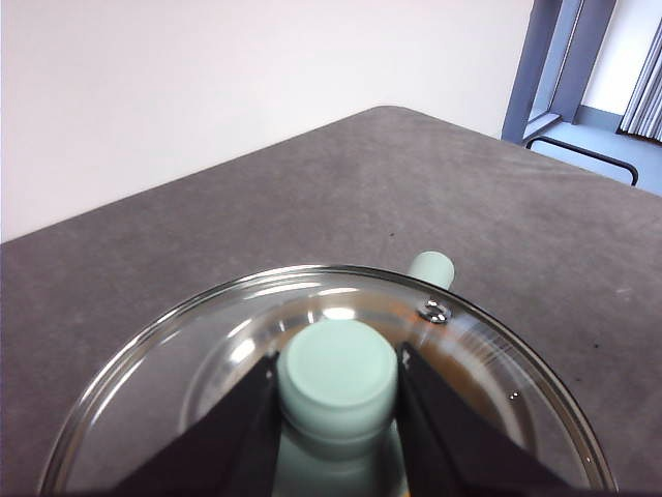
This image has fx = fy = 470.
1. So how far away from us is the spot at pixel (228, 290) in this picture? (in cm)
Its depth is about 17.9 centimetres.
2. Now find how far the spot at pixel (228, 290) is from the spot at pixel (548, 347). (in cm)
~36.4 centimetres
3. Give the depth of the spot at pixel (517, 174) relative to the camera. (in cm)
The depth is 73.0 centimetres.
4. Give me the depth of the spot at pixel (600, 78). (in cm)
That's 307.6 centimetres.
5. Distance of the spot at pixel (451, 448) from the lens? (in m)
0.074 metres, roughly.
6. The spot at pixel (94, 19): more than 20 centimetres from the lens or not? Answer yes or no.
yes
